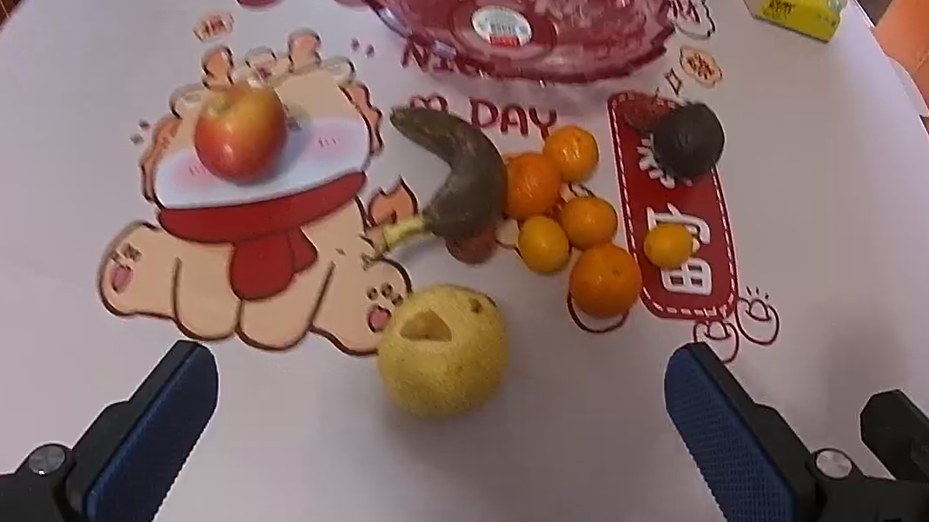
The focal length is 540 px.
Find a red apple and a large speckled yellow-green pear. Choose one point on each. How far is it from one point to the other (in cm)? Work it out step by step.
Red apple: at (242, 126), depth ≈ 31.8 cm
Large speckled yellow-green pear: at (445, 341), depth ≈ 25.4 cm
Gap in the image plane ≈ 17.0 cm
Depth gap = 31.8 - 25.4 = 6.4 cm
Total distance = sqrt(gap in the image plane^2 + depth gap^2) = sqrt(17.0^2 + 6.4^2) = 18.2 cm
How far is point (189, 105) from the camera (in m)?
0.390
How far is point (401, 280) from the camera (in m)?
0.330
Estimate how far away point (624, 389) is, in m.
0.303
